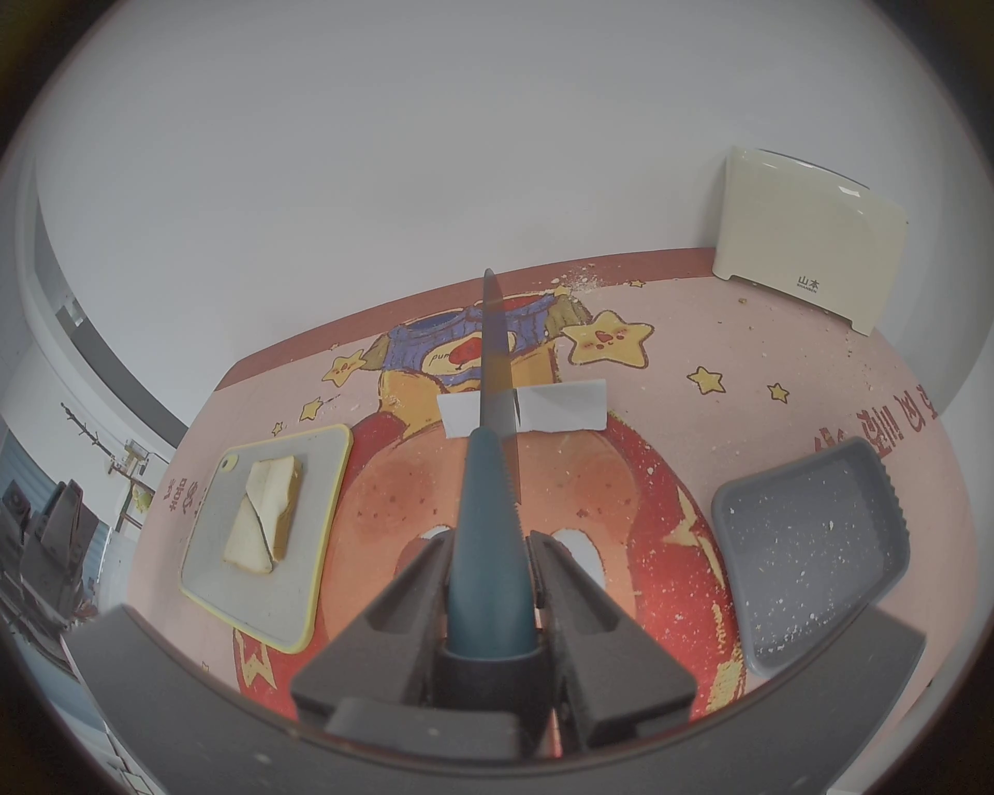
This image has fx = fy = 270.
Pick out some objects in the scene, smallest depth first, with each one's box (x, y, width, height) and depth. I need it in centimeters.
- white paper piece: [437, 379, 170, 59]; 17.6 cm
- bread slice: [246, 456, 56, 105]; 19.7 cm

